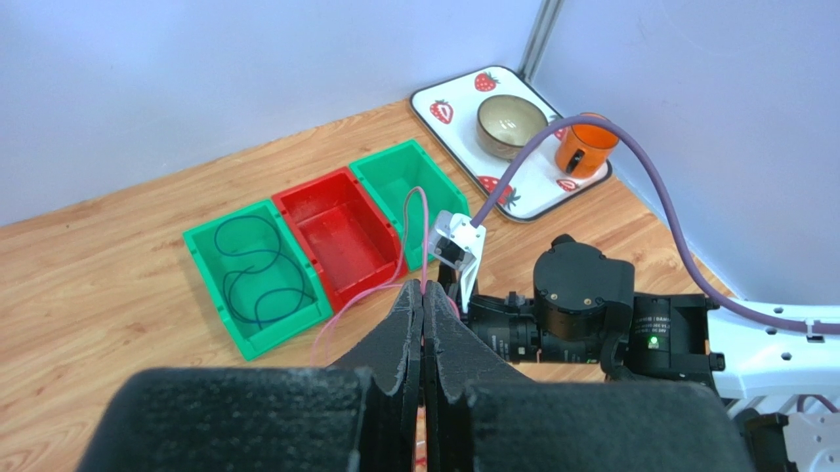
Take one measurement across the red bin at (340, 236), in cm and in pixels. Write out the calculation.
True size ≈ 17.9 cm
Opposite edges: (315, 180), (373, 287)
Apparent size = sqrt((373 - 315)^2 + (287 - 180)^2) = 122 px
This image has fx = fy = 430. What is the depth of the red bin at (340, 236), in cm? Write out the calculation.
Depth = focal length * true size / apparent size = 430 * 17.9 / 122 = 63.1 cm
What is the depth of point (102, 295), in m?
0.567
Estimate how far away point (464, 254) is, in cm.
33.4
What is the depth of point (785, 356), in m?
0.279
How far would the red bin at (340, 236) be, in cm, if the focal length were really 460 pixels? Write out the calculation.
Depth = focal length * true size / apparent size = 460 * 17.9 / 122 = 67.5 cm
